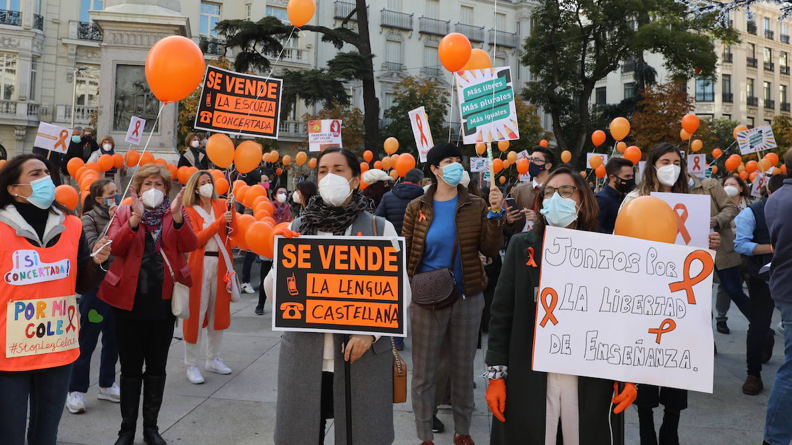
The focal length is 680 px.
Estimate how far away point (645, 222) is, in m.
3.275
